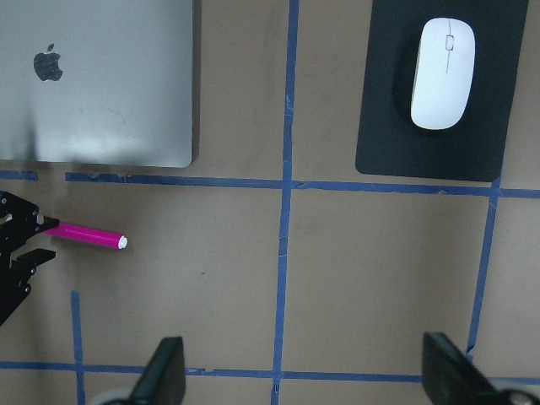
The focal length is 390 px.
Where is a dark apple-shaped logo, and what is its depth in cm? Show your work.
Location: (49, 65)
Endpoints: (34, 65), (58, 61)
Span in pixels = √((58 − 34)² + (65 − 61)²) = 24 px
Physical span ≈ 2.6 cm
Distance = focal length × physical span / span in pixels = 390 × 2.6 / 24 = 42.2 cm
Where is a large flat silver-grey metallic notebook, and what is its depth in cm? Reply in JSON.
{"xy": [109, 94], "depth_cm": 42.0}
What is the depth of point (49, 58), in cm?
41.2
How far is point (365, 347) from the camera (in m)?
0.48
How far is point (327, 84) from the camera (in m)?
0.42
